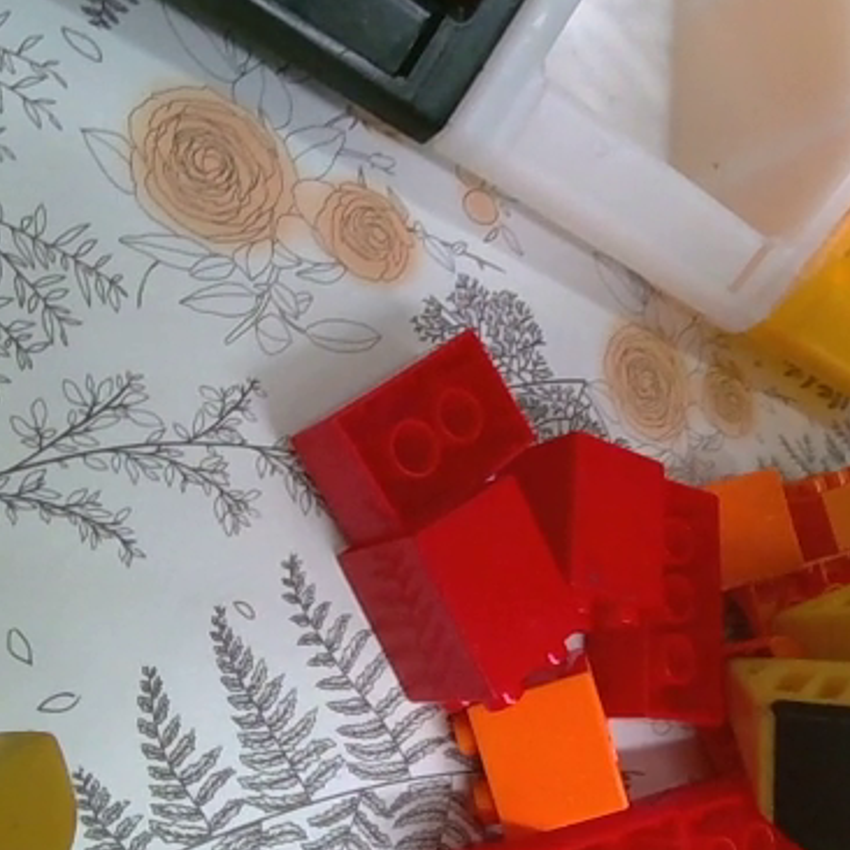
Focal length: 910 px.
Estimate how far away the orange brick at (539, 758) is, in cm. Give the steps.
True size ≈ 2.9 cm
Edges: (485, 774), (610, 739)
Size in the image = sqrt((610 - 485)^2 + (774 - 739)^2) = 130 px
Distance = focal length * true size / size in the image = 910 * 2.9 / 130 = 20.3 cm
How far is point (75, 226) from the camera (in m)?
0.18
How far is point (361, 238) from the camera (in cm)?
23.1
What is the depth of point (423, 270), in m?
0.24
